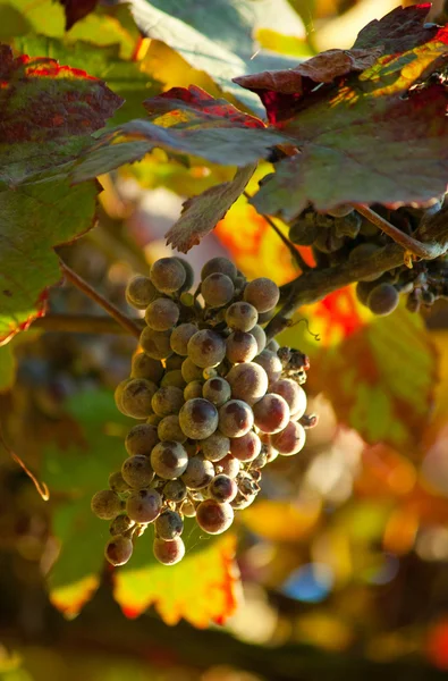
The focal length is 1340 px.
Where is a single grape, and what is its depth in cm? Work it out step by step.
Location: (247, 381)
Opposite edges: (238, 364), (258, 400)
Apparent size = √((258 - 238)² + (400 - 364)²) = 41 px
Real size ≈ 1.4 cm
Distance = focal length × real size / apparent size = 1340 × 1.4 / 41 = 45.8 cm
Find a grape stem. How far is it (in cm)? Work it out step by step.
Location: (100, 300)
Opposite edges: (59, 263), (140, 334)
Apparent size = √((140 - 59)² + (334 - 263)²) = 108 px
Real size ≈ 4.4 cm
Distance = focal length × real size / apparent size = 1340 × 4.4 / 108 = 54.6 cm
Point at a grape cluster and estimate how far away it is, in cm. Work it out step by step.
Location: (201, 405)
Opposite edges: (162, 562), (235, 267)
Apparent size = √((235 - 162)² + (562 - 267)²) = 304 px
Real size ≈ 10.4 cm
Distance = focal length × real size / apparent size = 1340 × 10.4 / 304 = 45.8 cm
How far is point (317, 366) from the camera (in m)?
0.663
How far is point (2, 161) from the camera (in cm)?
46.4
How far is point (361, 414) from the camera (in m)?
0.665
